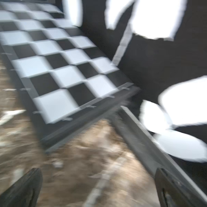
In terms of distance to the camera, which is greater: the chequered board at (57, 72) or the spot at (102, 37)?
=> the spot at (102, 37)
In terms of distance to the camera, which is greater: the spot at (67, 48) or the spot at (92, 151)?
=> the spot at (67, 48)
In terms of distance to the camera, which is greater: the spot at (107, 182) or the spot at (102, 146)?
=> the spot at (102, 146)
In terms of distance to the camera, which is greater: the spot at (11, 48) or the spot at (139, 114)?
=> the spot at (139, 114)
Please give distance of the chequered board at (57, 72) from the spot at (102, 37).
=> 0.155m
